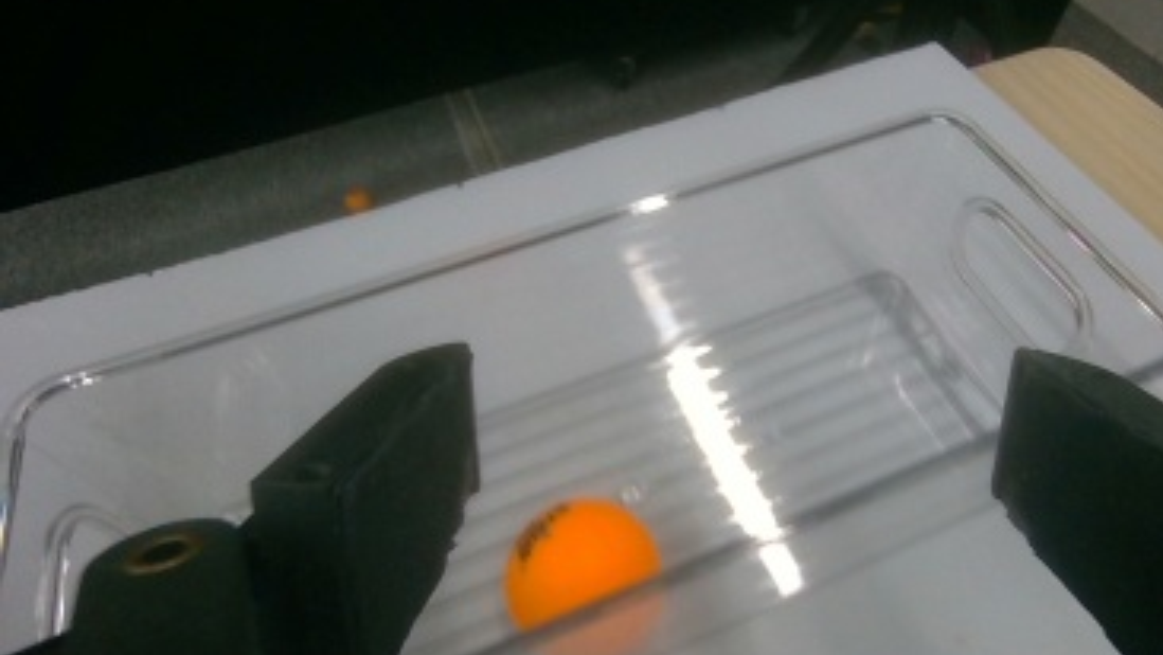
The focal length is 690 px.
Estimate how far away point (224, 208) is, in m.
1.197
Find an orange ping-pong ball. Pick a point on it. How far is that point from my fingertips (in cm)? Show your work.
Where the fingertips would meet: pixel (726, 386), depth ≈ 11.2 cm
Orange ping-pong ball: pixel (586, 551), depth ≈ 16.6 cm
Ahead = object depth - fingertip depth = 16.6 - 11.2 = 5.4 cm
Right of the fingertips ≈ -2.9 cm
Down from the fingertips ≈ 4.4 cm
Total distance = √(ahead² + right² + down²) = √(5.4² + (-2.9)² + 4.4²) = 7.5 cm
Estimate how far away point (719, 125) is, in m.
0.319
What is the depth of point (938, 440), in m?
0.222
